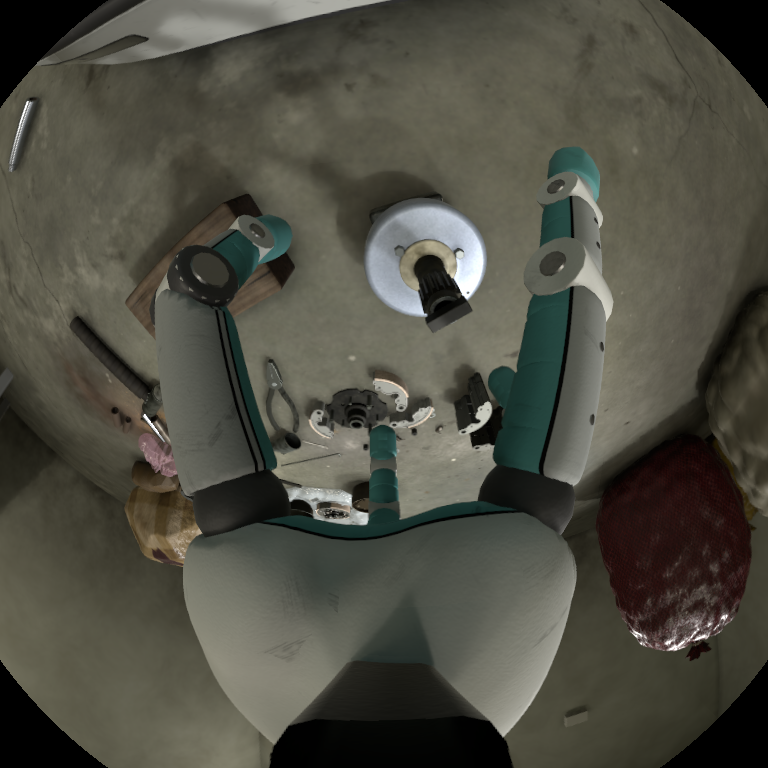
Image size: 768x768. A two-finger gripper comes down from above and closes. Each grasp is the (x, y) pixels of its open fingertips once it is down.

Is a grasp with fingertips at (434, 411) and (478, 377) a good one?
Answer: No

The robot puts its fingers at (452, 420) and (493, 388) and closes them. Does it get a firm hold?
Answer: Yes

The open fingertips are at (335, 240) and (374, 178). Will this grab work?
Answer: No

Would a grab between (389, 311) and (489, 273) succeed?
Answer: Yes

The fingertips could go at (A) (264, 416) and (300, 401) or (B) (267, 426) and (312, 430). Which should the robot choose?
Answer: A

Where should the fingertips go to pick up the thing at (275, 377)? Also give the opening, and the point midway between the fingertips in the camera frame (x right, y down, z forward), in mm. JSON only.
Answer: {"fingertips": [[256, 399], [306, 401]], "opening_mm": 88, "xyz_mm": [-169, 26, 444]}

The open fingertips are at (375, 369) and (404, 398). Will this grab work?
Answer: No

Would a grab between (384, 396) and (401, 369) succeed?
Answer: Yes

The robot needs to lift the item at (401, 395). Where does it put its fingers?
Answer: [[365, 382], [415, 387]]

